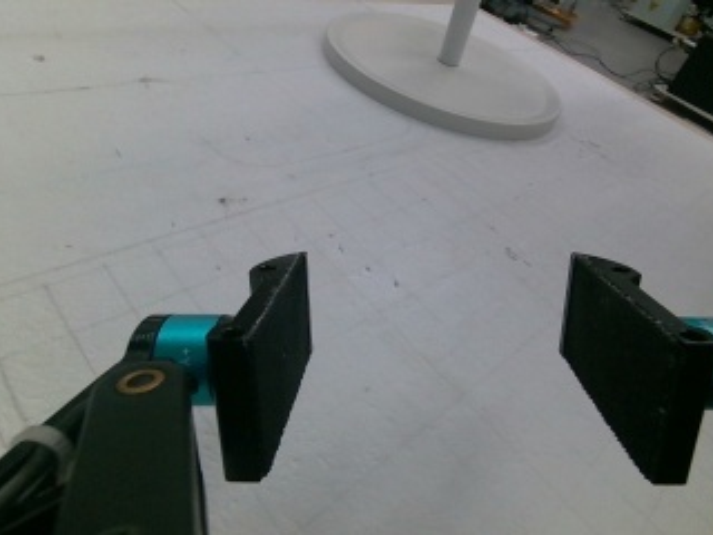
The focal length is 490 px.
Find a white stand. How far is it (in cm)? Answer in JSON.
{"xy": [489, 99], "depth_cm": 37.9}
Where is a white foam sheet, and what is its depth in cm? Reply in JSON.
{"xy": [154, 148], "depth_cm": 24.1}
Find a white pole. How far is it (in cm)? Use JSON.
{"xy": [455, 43], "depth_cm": 39.8}
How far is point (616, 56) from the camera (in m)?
3.268
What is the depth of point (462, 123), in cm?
34.3
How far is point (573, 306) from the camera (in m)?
0.112
